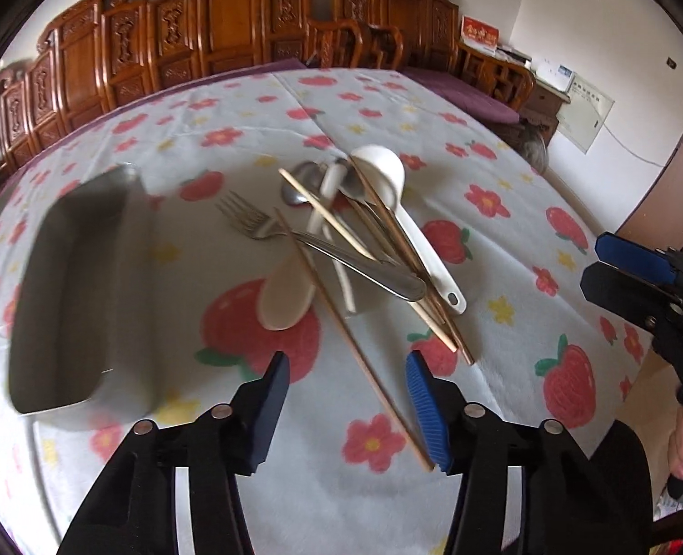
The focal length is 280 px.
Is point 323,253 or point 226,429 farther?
point 323,253

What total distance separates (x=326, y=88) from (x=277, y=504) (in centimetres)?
57.3

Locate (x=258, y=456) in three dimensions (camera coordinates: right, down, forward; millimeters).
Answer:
(-25, 52, 68)

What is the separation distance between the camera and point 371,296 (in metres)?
0.191

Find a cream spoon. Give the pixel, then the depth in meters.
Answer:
(283,303), 0.168 meters

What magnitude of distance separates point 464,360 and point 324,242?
0.127 m

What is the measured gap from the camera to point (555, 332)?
0.187 m

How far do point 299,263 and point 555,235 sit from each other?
0.297 meters

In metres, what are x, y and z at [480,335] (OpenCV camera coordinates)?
(0.100, 0.041, 0.181)

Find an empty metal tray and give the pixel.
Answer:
[77,292]

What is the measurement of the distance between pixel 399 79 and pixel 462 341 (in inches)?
24.60

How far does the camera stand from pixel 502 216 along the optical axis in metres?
0.262

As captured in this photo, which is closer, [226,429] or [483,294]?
[226,429]

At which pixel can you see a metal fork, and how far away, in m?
(254, 221), 0.221 m

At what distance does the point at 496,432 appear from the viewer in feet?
0.197

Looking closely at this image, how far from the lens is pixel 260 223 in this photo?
220mm

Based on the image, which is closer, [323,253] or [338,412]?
[338,412]

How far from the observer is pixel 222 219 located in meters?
0.220

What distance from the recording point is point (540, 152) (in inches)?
48.94

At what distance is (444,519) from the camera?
108 mm
